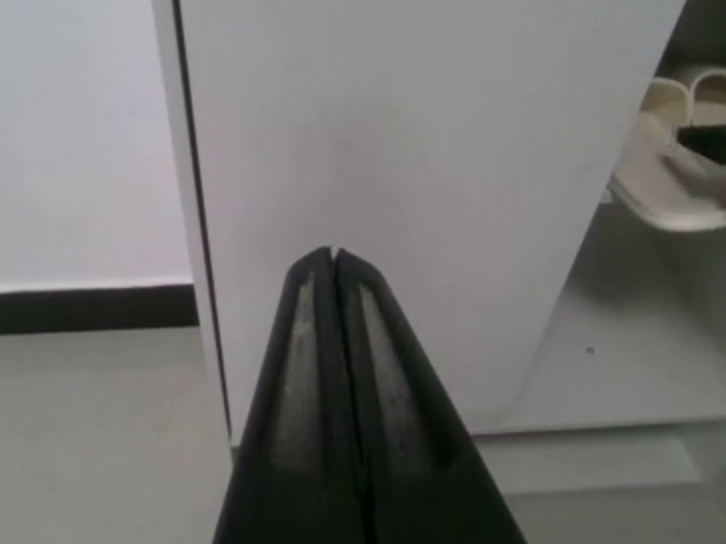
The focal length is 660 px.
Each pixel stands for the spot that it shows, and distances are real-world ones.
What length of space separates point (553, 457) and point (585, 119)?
14.87 inches

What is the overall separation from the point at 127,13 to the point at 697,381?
503 millimetres

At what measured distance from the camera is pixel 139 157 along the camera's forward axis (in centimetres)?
52.5

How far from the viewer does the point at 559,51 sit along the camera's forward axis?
0.278 meters

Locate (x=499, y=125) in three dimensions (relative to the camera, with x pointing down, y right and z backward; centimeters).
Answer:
(-6.4, 5.8, -29.8)

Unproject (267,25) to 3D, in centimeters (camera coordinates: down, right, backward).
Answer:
(-9.3, -3.7, -24.8)

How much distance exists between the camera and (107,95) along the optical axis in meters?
0.487

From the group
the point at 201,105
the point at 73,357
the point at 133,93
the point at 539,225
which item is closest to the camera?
the point at 201,105

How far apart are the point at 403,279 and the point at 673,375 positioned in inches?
11.27

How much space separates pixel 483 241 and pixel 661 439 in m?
0.378

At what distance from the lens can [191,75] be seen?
25.5cm

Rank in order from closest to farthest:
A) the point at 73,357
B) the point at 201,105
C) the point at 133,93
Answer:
the point at 201,105, the point at 133,93, the point at 73,357

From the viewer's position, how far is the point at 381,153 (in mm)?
297

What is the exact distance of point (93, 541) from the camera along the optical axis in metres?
0.506

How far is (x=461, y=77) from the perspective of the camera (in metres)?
0.279

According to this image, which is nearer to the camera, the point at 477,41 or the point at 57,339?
the point at 477,41

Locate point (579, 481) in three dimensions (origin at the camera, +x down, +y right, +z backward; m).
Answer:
(0.184, 0.186, -0.591)

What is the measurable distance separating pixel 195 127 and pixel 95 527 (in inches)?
15.62

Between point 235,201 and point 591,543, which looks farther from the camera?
point 591,543

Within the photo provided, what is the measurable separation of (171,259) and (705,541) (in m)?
0.526

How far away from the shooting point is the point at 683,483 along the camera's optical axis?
0.607 meters

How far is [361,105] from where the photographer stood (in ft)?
0.915
